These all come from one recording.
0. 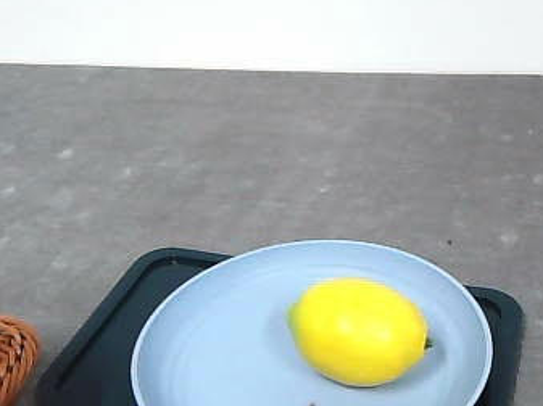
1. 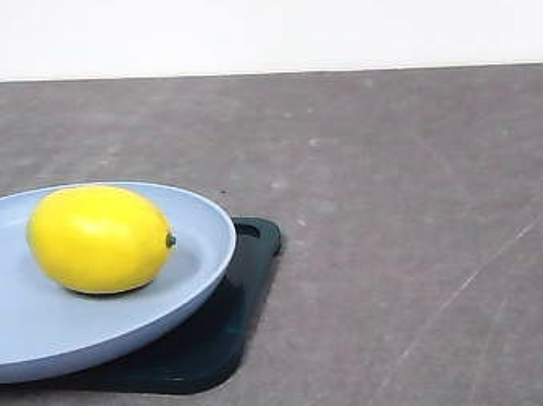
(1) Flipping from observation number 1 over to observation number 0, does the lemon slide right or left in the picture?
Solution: right
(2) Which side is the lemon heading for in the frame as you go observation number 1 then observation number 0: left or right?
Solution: right
